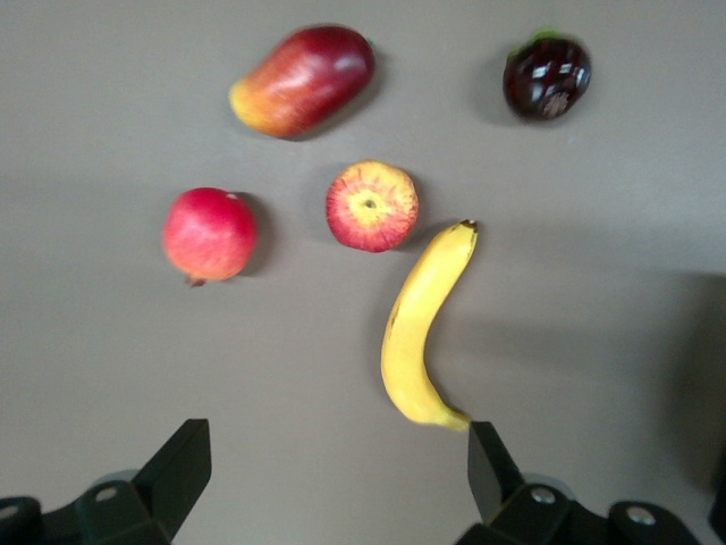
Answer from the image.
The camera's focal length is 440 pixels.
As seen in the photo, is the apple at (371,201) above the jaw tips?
yes
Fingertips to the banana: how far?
~21.6 centimetres
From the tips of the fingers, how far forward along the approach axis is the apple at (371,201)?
~17.6 centimetres
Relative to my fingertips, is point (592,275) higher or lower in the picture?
higher
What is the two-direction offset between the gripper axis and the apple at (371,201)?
1.4 centimetres right and 10.4 centimetres up
